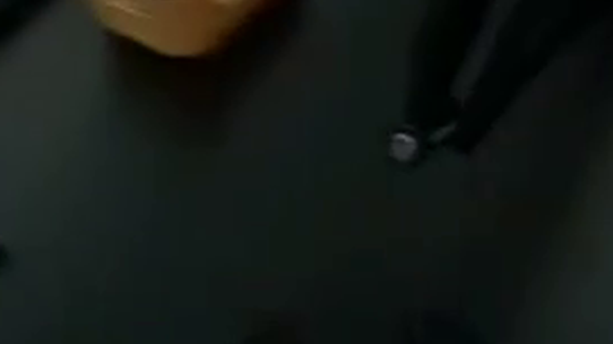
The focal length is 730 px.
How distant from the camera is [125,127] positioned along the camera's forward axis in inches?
16.93

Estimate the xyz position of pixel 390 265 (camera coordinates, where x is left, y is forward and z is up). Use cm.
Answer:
(-4.2, 36.9, -4.8)

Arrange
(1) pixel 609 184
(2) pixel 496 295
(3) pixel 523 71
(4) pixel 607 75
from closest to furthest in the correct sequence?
(3) pixel 523 71
(2) pixel 496 295
(1) pixel 609 184
(4) pixel 607 75

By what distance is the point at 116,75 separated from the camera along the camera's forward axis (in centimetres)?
45.7

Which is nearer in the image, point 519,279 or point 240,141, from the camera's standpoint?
point 519,279

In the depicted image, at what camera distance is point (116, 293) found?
14.32 inches

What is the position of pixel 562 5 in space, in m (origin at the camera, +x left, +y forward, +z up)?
(-0.070, 0.206, 0.045)

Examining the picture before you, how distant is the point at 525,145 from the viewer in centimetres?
41.3

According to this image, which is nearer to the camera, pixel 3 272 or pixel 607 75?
pixel 3 272

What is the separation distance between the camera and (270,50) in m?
0.47

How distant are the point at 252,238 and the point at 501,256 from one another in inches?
4.99

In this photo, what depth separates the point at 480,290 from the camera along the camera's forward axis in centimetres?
35.9

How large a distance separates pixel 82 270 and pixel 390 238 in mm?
159

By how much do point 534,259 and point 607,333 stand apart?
1.93 inches

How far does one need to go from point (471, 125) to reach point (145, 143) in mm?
241

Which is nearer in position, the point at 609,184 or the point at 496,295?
the point at 496,295

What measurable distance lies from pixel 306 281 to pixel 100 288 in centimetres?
10.4

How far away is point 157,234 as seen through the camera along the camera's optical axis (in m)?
0.38

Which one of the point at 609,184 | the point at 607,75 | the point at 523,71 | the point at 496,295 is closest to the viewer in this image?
the point at 523,71

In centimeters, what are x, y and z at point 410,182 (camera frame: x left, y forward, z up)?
(-5.6, 40.0, -0.6)

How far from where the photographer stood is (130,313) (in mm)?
356

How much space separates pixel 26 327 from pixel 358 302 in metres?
0.16

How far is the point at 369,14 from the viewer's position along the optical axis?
1.588 ft
